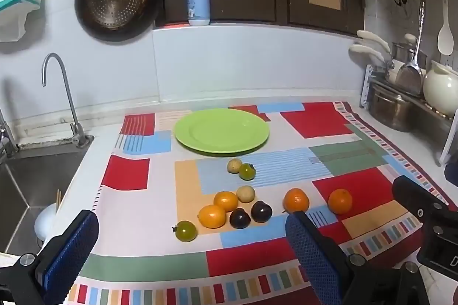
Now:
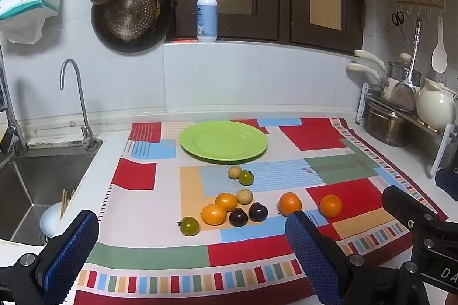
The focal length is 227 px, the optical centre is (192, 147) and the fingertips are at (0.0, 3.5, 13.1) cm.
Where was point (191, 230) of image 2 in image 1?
[187, 236]
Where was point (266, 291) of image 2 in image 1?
[271, 303]
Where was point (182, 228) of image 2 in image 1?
[177, 233]
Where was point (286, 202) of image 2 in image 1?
[292, 200]
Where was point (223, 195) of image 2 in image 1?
[222, 193]
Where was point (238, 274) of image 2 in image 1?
[241, 285]
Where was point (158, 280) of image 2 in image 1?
[153, 294]
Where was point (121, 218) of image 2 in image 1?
[113, 224]
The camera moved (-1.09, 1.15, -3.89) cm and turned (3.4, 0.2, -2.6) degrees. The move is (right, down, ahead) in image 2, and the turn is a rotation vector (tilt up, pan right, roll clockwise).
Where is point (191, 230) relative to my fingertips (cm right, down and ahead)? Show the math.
Same point in image 1: (187, 236)
Lens distortion: small
With the camera's turn undone = (187, 236) rotated by (-3.4, -0.2, 2.6) degrees = (182, 252)
Shift in y = 252 - 230 = 22 px
Pixels from centre = 252 - 147 = 105 px
Depth = (focal length × move down - pixels from centre × move ahead) / shift = (227 × 1.15 - 105 × (-3.89)) / 22 = (261.05 - (-408.45)) / 22 = 669.5 / 22 = 30.4 cm
Right of the camera ≈ -0.1 cm
Down from the camera ≈ 11.7 cm
Offset = (right, down, depth) - fingertips = (-0.1, 11.7, 30.4) - (0.0, 3.5, 13.1) = (-0.1, 8.2, 17.3) cm
Between the fingers? no
